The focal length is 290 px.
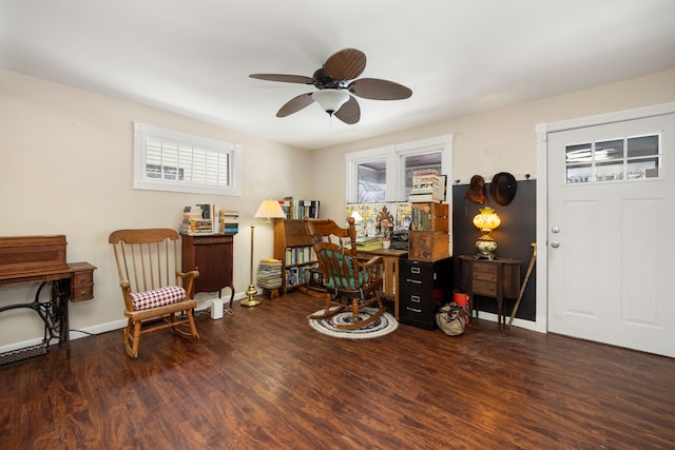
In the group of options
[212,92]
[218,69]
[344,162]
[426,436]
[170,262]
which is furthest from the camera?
[344,162]

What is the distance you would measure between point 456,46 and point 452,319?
94.7 inches

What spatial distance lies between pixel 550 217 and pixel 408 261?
1517 millimetres

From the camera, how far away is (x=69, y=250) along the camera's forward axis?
2.81m

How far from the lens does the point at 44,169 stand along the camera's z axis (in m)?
2.69

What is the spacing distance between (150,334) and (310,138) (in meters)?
3.27

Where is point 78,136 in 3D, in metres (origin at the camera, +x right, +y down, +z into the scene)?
(-2.54, -0.87, 2.86)

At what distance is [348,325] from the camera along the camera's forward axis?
122 inches

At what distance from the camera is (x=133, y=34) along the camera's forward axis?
6.57 feet

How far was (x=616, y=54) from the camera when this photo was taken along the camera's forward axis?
2223mm

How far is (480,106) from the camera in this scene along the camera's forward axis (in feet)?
10.7

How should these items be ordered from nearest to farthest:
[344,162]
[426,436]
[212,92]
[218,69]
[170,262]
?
[426,436] < [218,69] < [212,92] < [170,262] < [344,162]

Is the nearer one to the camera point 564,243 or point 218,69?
point 218,69

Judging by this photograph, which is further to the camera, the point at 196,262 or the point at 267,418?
the point at 196,262

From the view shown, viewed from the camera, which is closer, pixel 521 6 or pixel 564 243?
pixel 521 6

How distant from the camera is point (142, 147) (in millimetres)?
3270

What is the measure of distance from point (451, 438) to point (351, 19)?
2.51m

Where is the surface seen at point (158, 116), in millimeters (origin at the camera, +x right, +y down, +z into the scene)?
(-2080, -1264, 3395)

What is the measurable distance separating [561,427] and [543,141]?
2588 millimetres

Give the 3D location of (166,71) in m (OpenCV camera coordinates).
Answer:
(-1.47, -1.32, 2.50)

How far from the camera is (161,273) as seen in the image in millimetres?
3430

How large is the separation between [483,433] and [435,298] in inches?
63.2

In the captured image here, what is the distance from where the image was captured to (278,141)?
4727 mm
